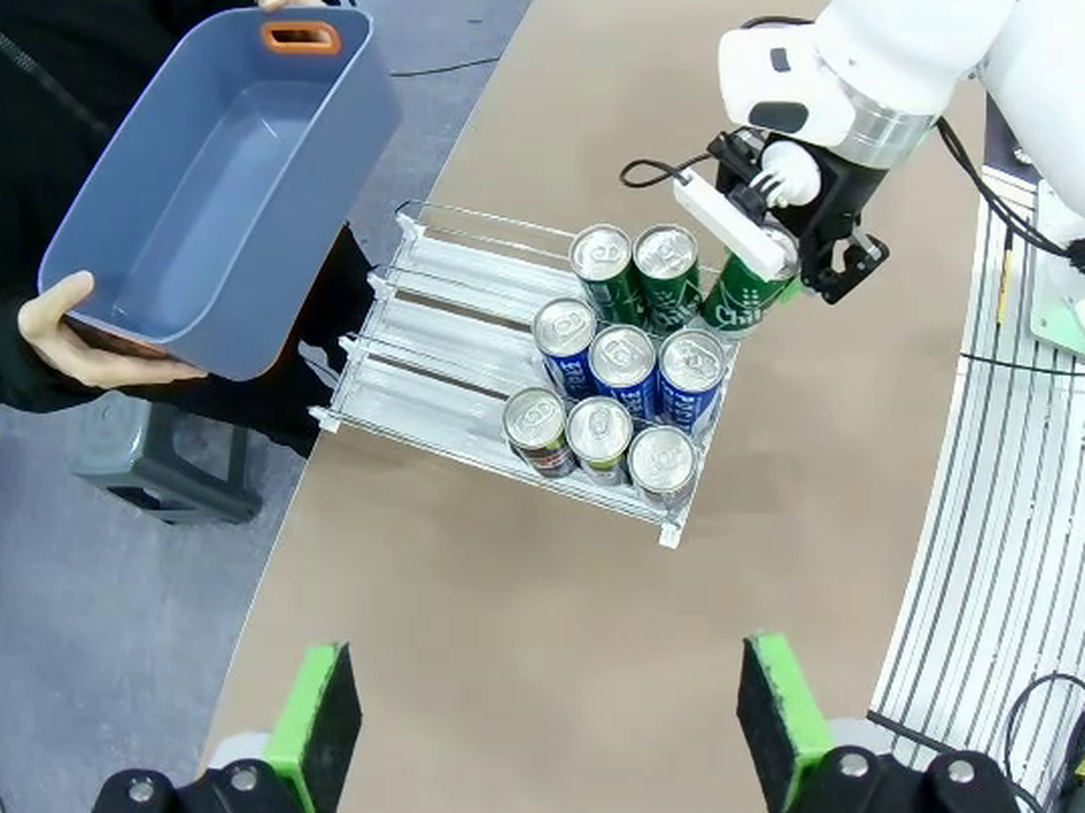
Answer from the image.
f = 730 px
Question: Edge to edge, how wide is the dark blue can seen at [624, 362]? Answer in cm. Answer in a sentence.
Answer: Measured across, the dark blue can seen at [624, 362] comes to 4.9 cm.

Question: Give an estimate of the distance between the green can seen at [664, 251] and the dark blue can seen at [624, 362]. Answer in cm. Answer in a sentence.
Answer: Taking depth into account, the green can seen at [664, 251] and the dark blue can seen at [624, 362] are 9.9 cm apart.

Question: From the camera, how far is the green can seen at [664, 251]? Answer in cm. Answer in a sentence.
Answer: The scene depth at the green can seen at [664, 251] is 56.5 cm.

